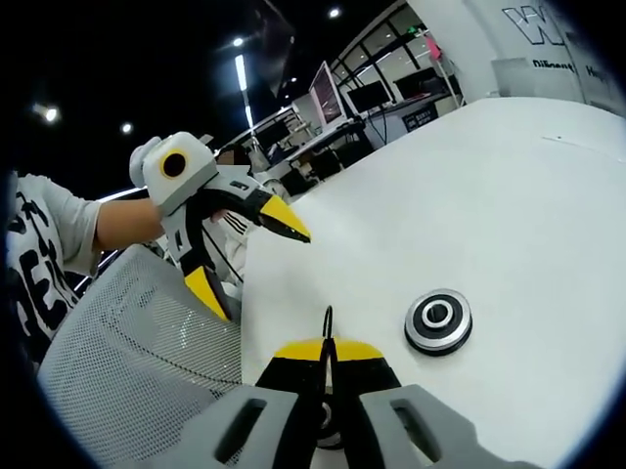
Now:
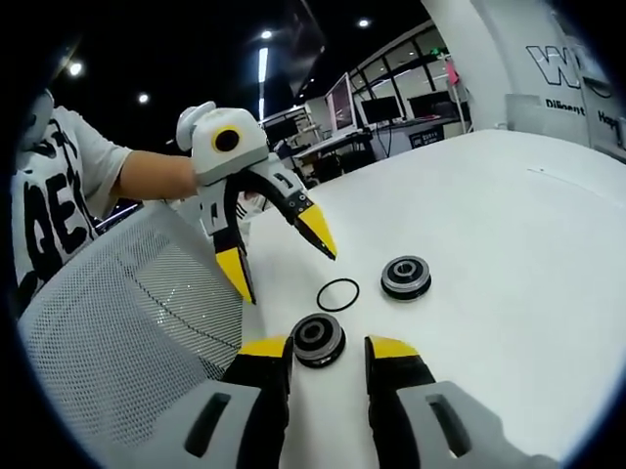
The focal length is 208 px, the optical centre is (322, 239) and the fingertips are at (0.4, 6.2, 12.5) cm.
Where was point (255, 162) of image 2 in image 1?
[209, 179]
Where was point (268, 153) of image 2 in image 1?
[219, 168]
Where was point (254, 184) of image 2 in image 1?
[214, 200]
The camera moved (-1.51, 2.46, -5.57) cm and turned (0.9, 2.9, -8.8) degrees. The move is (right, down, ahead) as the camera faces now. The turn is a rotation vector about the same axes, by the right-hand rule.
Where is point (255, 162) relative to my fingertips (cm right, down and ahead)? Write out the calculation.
Match in image 1: (209, 179)
Lens distortion: too large to triangulate
Depth: about 19.8 cm
Right of the camera: about -6.9 cm
Down from the camera: about -8.0 cm
From the fingertips = (right, down, depth) - fingertips = (-6.9, -8.0, 19.8) - (0.4, 6.2, 12.5) = (-7.3, -14.2, 7.3) cm
Would the fingertips close on that exact spot? no
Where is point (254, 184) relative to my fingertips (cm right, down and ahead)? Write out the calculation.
Match in image 1: (214, 200)
Lens distortion: too large to triangulate
Depth: about 20.6 cm
Right of the camera: about -7.2 cm
Down from the camera: about -5.9 cm
From the fingertips = (right, down, depth) - fingertips = (-7.2, -5.9, 20.6) - (0.4, 6.2, 12.5) = (-7.6, -12.1, 8.1) cm
Would the fingertips close on that exact spot? no
